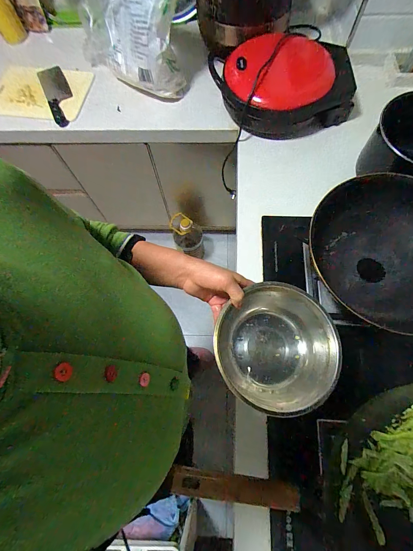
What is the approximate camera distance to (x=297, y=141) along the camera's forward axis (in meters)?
0.81

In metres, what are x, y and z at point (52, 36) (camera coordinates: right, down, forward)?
(-0.567, -0.881, 1.012)

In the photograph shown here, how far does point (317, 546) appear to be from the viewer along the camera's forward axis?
47.2 centimetres

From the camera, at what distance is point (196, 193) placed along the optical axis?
131.5 cm

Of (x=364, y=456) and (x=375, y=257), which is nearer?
(x=364, y=456)

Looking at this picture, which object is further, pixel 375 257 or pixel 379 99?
pixel 379 99

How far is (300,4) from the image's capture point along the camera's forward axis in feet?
3.30

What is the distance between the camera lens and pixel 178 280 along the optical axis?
1.410 ft

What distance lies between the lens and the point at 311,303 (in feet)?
1.45

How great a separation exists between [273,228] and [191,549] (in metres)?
1.20

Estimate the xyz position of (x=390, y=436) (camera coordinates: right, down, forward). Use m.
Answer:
(0.313, 0.273, 0.465)

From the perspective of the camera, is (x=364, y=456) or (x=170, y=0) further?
(x=170, y=0)

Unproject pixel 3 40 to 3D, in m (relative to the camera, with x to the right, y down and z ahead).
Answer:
(-0.743, -0.859, 1.001)

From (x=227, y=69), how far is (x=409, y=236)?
731mm

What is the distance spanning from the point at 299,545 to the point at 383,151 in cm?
83.6

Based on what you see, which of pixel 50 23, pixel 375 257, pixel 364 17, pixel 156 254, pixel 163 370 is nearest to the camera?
pixel 163 370

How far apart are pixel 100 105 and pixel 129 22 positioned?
0.26m

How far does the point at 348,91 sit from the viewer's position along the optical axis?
2.348 ft

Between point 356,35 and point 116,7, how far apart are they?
0.71 meters

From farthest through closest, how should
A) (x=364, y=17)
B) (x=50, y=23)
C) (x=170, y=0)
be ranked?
1. (x=50, y=23)
2. (x=364, y=17)
3. (x=170, y=0)

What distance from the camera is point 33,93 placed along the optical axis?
89.6 centimetres

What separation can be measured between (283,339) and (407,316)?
10.80 inches

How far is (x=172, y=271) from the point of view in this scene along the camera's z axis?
42.5 cm
